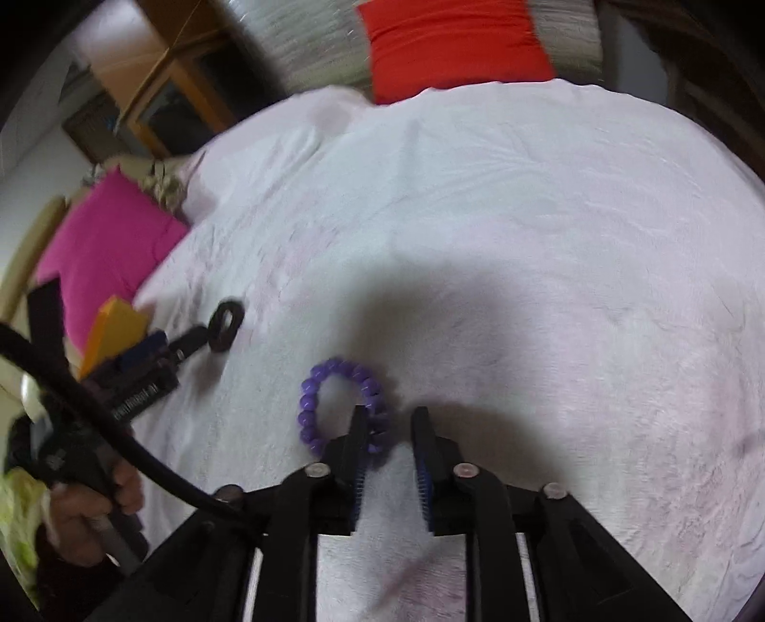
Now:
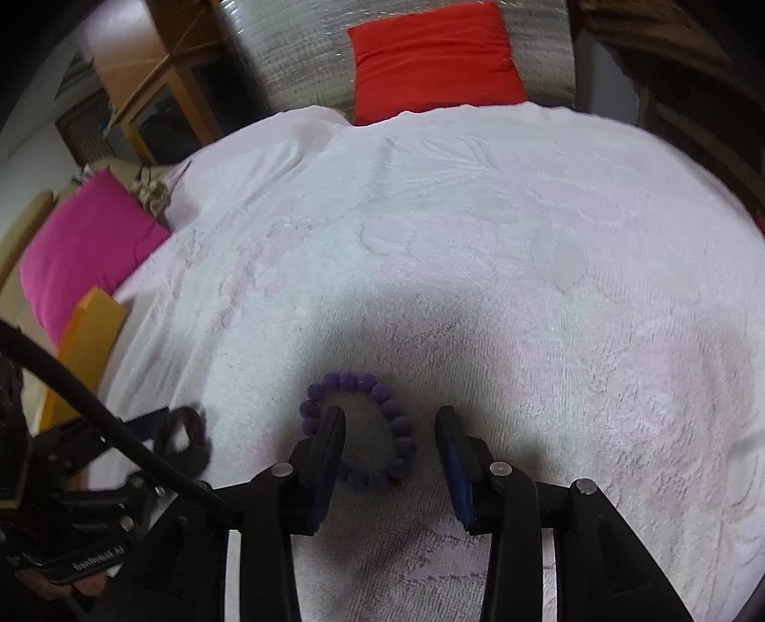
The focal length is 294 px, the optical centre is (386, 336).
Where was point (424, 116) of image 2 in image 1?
[450, 94]
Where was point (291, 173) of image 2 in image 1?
[311, 162]
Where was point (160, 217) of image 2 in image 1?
[177, 212]
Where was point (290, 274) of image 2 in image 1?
[318, 288]
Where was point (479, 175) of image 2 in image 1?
[520, 169]
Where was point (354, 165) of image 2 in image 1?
[379, 152]
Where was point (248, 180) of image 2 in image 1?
[266, 169]
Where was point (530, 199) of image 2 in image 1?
[578, 201]
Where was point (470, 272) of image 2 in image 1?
[518, 294]
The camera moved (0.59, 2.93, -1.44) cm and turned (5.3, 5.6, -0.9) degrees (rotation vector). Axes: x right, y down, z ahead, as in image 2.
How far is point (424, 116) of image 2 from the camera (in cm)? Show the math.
Same point in image 1: (450, 94)
Lens distortion: too large to triangulate
Depth by eye ~ 39.2 cm
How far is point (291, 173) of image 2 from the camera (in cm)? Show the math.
Same point in image 1: (311, 162)
Lens distortion: too large to triangulate
Depth by eye ~ 36.7 cm
